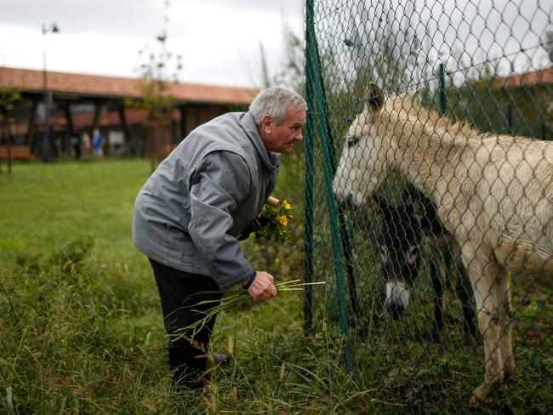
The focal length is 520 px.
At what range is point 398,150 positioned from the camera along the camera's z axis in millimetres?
3467

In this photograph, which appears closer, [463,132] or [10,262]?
[463,132]

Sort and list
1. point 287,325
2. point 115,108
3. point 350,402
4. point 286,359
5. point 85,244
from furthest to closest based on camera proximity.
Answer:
1. point 115,108
2. point 85,244
3. point 287,325
4. point 286,359
5. point 350,402

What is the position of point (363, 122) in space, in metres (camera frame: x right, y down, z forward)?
(0.59, -0.57, 3.51)

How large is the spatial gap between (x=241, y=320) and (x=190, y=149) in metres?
2.17

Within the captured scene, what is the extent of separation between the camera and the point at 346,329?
329cm

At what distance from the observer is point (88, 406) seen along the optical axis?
2.82m

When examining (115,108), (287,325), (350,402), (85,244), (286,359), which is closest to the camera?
(350,402)

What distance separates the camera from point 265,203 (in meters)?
3.73

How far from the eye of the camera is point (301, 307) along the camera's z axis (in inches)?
172

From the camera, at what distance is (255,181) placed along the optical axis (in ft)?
9.83

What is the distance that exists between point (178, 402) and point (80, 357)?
85 centimetres

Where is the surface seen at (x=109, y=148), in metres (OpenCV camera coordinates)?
(-10.36, -3.66, 32.28)

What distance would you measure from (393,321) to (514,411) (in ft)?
2.62

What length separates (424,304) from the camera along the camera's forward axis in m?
5.12

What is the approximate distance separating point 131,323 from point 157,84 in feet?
48.0

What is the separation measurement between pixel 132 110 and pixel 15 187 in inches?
824

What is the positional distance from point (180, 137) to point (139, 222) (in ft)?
98.5

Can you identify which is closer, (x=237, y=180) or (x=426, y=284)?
(x=237, y=180)

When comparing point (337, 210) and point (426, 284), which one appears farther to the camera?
point (426, 284)

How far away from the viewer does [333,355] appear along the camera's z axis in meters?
3.42

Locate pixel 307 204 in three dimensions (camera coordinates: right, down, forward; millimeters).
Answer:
(241, -23, 4051)

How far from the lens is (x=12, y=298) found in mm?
4020
